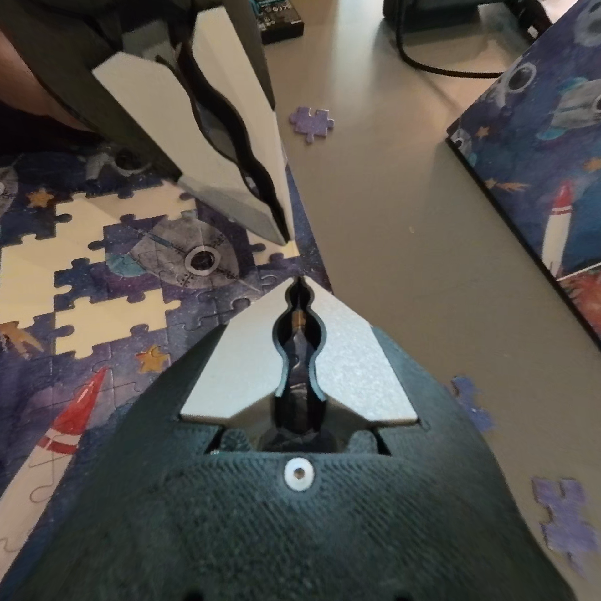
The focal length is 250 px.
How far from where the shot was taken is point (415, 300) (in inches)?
6.77

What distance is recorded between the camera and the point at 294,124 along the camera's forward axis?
0.215m

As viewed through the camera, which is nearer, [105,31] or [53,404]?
[105,31]

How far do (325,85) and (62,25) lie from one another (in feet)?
0.690

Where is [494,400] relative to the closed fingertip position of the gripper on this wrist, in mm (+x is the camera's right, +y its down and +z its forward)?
(119, 75, 2)

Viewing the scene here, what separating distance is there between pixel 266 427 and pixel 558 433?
0.611ft

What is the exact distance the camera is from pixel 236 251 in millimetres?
174

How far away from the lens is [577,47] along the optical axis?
6.20 inches

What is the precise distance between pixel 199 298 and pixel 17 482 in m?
0.124

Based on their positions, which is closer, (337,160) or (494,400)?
(494,400)

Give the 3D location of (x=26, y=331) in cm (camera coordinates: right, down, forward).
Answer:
(-16.1, 1.8, 14.8)

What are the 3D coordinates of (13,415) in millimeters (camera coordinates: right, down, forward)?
(-153, 61, 134)

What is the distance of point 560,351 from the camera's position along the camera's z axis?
0.548 feet

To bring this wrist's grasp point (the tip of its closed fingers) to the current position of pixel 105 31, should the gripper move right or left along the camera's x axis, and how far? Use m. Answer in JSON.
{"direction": "left", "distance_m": 0.068}

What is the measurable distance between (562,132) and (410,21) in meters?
0.208

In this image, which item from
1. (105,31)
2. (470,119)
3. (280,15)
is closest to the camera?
(105,31)

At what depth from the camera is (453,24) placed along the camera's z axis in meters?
0.276

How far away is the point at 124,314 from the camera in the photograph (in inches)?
6.09

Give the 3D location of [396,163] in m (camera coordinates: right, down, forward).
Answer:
(0.080, -0.113, 0.209)

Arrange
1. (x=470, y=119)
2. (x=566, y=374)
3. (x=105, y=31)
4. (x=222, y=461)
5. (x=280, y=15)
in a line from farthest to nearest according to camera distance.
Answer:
(x=280, y=15), (x=470, y=119), (x=566, y=374), (x=105, y=31), (x=222, y=461)

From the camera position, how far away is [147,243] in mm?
170

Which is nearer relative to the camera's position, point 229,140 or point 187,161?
point 187,161

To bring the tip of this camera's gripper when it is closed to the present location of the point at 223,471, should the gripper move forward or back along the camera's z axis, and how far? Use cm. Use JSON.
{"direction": "back", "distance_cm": 10.2}

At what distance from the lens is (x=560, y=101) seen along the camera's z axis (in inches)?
6.52

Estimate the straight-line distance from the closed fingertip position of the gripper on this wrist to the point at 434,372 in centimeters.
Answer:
10.2

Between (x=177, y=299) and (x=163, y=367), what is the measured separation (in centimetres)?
4.2

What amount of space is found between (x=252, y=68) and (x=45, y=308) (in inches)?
6.98
